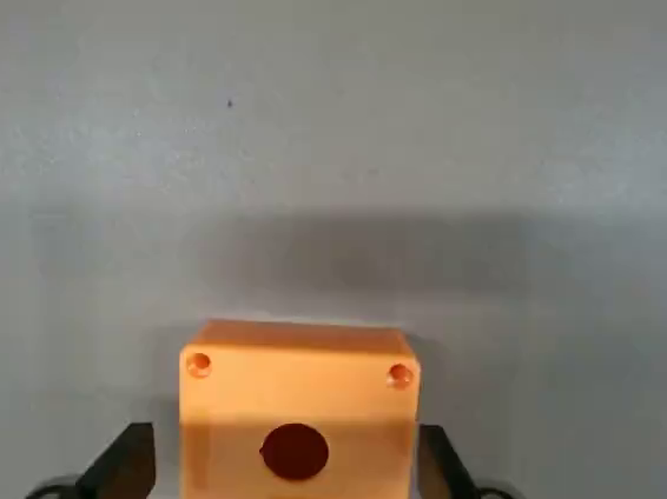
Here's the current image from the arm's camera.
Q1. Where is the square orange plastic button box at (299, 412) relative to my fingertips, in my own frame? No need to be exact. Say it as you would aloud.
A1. right: zero centimetres; up: one centimetre; back: one centimetre

